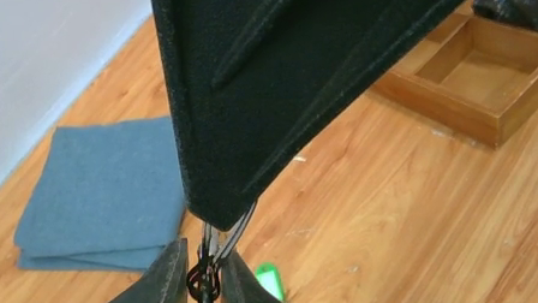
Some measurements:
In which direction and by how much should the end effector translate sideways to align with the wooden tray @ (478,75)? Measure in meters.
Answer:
For the wooden tray @ (478,75): 0.265 m right.
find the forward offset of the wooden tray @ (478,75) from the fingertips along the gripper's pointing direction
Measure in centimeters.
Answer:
That'd be 31.4 cm.
